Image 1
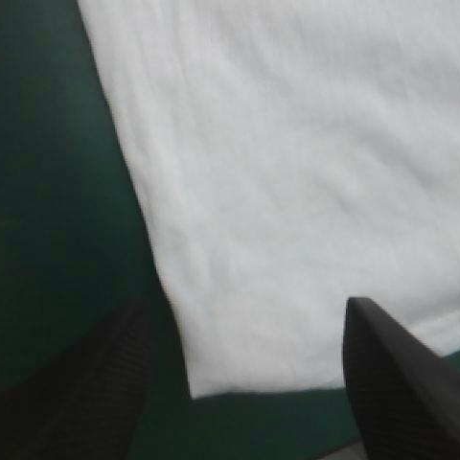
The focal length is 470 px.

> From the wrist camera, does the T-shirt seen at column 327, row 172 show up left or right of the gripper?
right
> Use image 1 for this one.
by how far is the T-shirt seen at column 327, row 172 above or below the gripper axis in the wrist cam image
up: 0.7 inches
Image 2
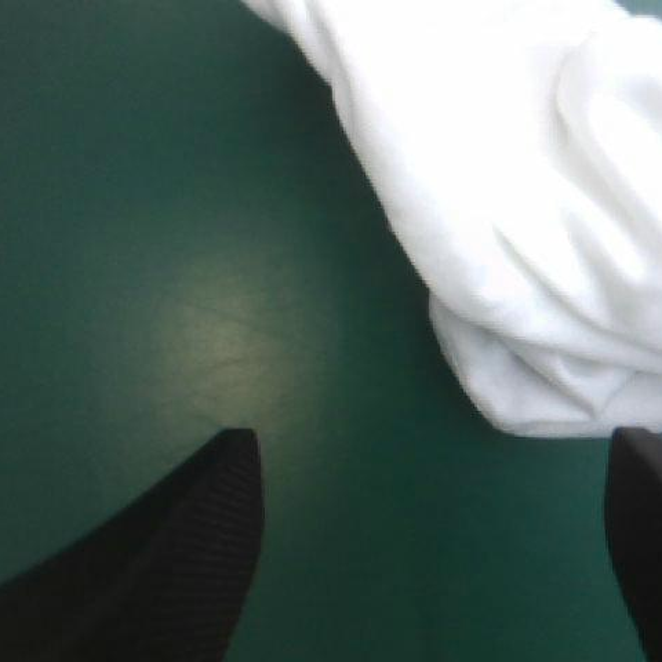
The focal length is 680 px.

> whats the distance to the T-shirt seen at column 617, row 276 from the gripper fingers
2.0 inches
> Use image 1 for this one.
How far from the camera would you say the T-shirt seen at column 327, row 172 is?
7.6 inches
